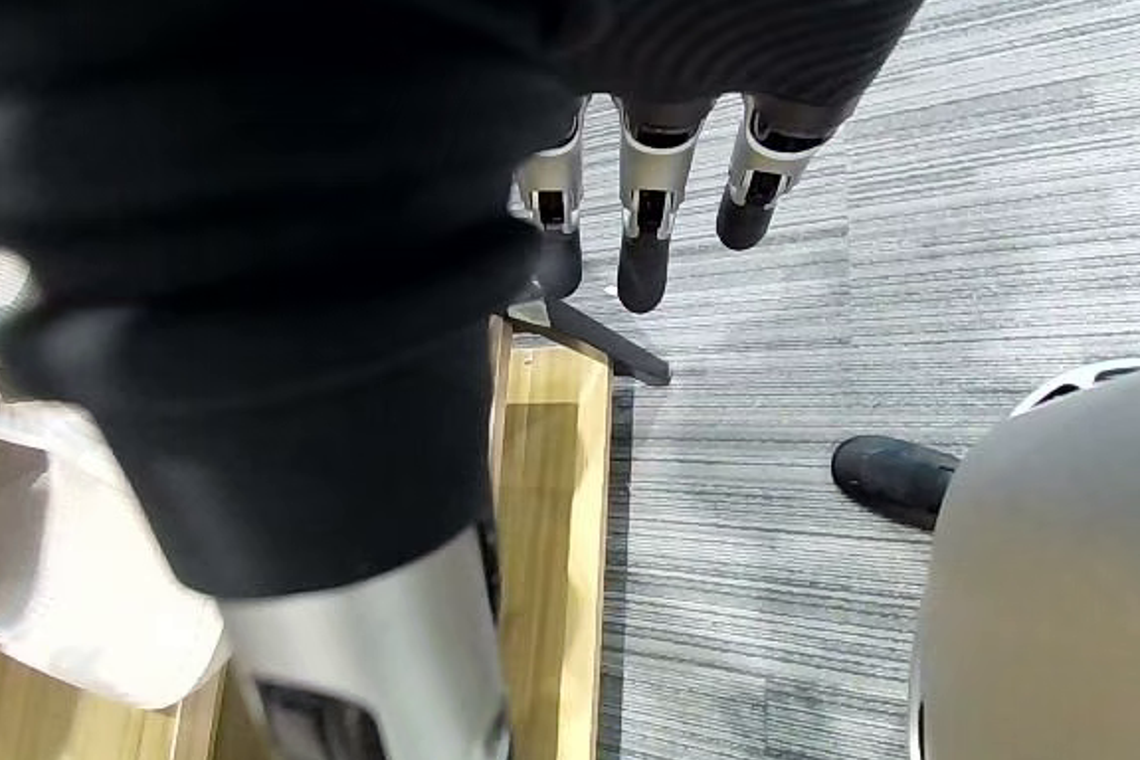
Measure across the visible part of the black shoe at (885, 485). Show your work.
Real span ≈ 6.4 cm
Endpoints: (876, 511), (902, 443)
Span in the image = √((902 − 876)² + (511 − 443)²) = 73 px
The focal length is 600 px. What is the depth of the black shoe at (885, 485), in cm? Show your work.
Depth = focal length × real span / span in the image = 600 × 6.4 / 73 = 52.6 cm
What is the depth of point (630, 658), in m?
0.59
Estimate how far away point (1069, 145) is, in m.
0.53
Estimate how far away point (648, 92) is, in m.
0.08
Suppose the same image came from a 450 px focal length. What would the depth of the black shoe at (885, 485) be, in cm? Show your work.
Depth = focal length × real span / span in the image = 450 × 6.4 / 73 = 39.5 cm
